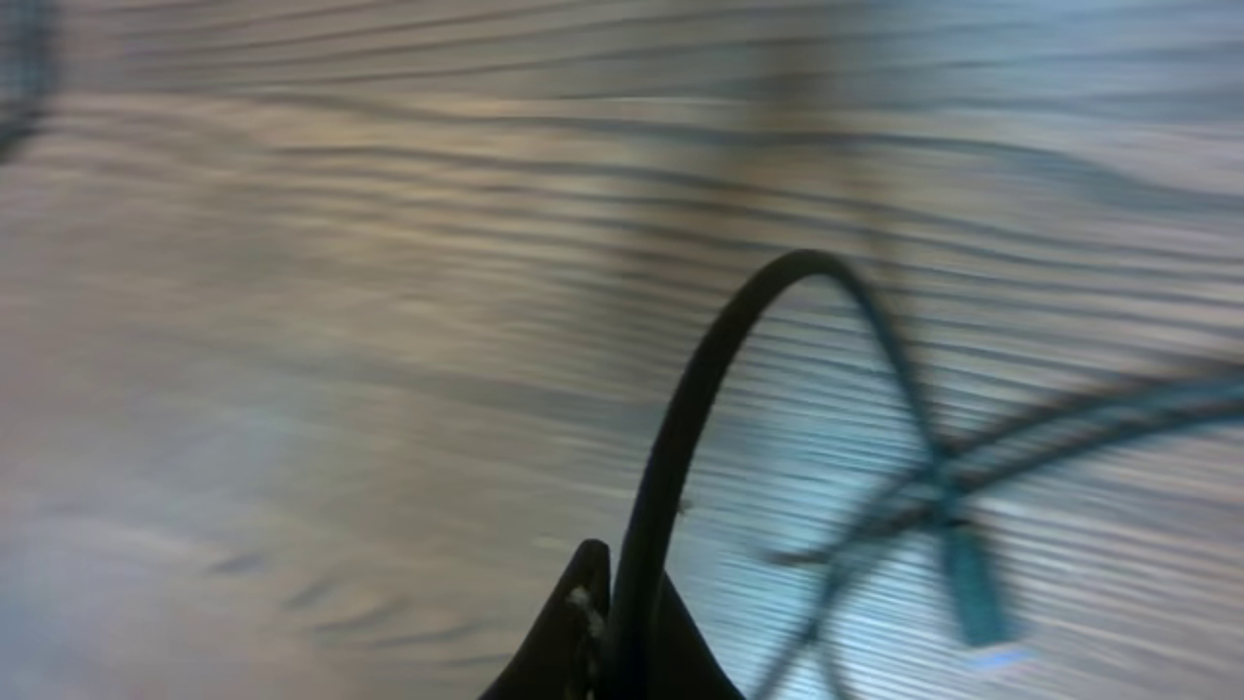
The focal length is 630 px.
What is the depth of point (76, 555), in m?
0.271
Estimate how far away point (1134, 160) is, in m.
0.114
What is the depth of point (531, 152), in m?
0.147
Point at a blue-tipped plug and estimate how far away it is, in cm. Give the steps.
Position in the image: (968, 560)
Endpoints: (951, 605), (1004, 586)
Apparent size = √((1004 - 951)² + (605 - 586)²) = 56 px
True size ≈ 1.3 cm
Depth = focal length × true size / apparent size = 630 × 1.3 / 56 = 14.6 cm
